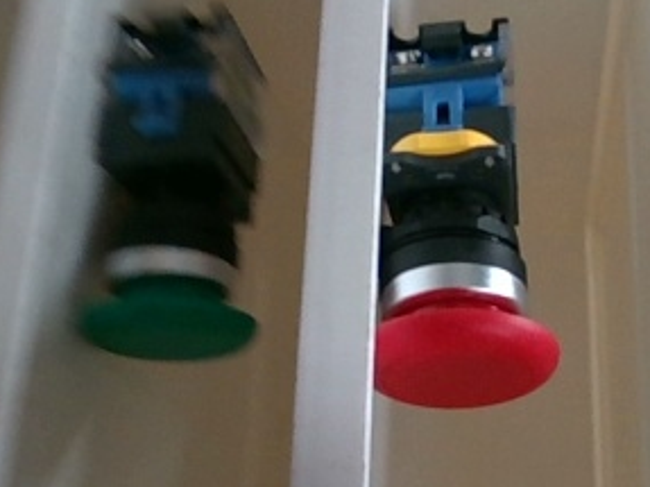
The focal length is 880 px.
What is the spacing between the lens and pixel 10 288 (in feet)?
0.532

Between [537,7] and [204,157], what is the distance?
0.104m

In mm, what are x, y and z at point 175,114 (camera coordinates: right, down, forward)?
(-32, -28, 194)

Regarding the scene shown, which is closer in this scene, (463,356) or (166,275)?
(463,356)

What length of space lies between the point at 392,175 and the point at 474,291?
0.028 meters

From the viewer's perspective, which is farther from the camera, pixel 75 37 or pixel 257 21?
pixel 257 21

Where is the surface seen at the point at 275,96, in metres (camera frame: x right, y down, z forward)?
(-0.013, -0.038, 0.229)

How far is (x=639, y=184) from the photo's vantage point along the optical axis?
212 mm

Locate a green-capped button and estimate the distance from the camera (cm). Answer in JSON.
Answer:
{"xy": [170, 254], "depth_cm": 18.6}

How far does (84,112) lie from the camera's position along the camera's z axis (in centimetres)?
18.7

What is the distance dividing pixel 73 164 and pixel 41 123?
0.037 ft

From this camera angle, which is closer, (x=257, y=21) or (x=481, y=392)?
(x=481, y=392)

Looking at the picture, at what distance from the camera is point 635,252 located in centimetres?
21.6

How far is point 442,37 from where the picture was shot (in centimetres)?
17.9

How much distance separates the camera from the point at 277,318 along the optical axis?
0.759 feet

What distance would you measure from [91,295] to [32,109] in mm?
40

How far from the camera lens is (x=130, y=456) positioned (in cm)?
20.8

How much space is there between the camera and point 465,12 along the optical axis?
23.0cm

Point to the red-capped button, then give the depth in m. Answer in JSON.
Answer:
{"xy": [465, 311], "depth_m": 0.154}
